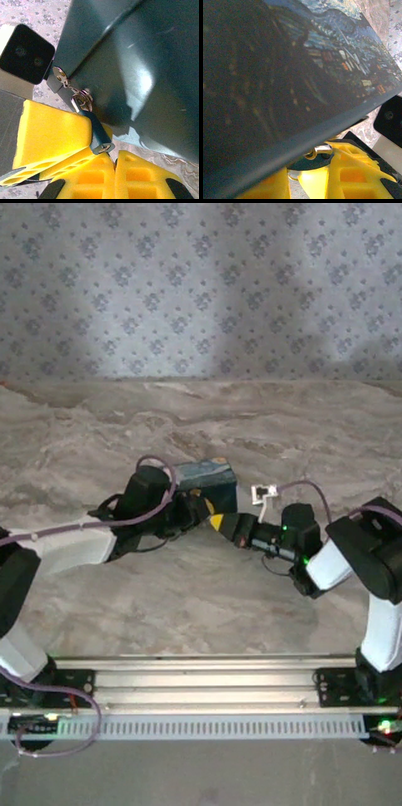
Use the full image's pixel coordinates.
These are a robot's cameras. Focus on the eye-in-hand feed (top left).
| L/R offset from the jaws to the small blue padlock at (96, 129) | left 0.01 metres |
| gripper line to the key at (112, 160), vertical (wrist cam) | up 0.01 metres |
| the small blue padlock at (96, 129) distance from lens | 0.09 metres |
| vertical TCP jog to the painted box at (166, 74) in wrist frame | up 0.06 metres |
